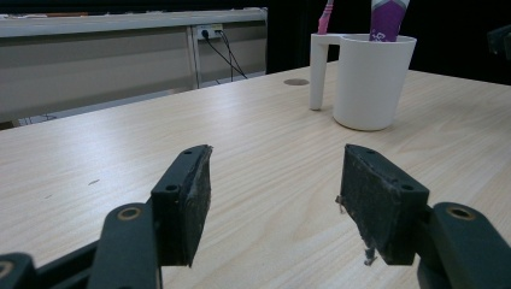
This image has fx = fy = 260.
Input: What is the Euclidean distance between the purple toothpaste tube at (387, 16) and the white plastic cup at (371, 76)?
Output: 6.3 centimetres.
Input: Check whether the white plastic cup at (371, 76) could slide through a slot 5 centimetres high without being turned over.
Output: Nope.
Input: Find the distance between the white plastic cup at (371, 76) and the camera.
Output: 26.8 centimetres.
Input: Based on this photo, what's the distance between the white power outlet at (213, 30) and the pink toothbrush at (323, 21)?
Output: 134.7 centimetres.
